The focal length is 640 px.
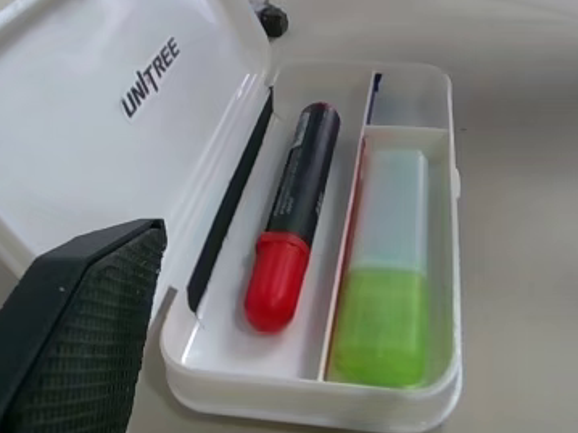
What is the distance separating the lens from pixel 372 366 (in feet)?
0.56

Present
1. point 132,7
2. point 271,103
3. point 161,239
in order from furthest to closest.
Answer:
point 271,103
point 132,7
point 161,239

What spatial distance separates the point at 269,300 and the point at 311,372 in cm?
2.6

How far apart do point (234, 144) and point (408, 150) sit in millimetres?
70

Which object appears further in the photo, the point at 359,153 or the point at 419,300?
the point at 359,153

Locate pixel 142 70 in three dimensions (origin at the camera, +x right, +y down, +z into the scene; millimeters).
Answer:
(-48, -48, 212)

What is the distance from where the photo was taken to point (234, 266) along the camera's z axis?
8.51 inches

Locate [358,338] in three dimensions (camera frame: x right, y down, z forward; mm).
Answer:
(19, 34, 176)

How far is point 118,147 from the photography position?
19.3 cm

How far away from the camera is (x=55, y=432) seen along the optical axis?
6.7 cm

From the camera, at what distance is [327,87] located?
1.000 ft

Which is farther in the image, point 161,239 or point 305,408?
point 305,408

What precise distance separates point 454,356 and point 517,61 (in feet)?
0.70

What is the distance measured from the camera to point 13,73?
0.16m

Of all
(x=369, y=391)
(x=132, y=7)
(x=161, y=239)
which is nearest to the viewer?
(x=161, y=239)

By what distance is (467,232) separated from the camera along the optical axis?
22.4cm

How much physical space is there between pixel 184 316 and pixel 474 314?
89 mm

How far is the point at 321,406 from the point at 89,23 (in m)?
0.13

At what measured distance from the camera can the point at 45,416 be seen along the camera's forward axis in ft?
0.21

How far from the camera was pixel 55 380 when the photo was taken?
67 millimetres

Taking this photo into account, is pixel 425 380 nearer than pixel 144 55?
Yes

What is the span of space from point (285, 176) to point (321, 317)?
63 millimetres

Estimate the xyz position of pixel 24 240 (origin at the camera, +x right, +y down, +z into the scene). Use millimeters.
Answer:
(-61, 6, 151)
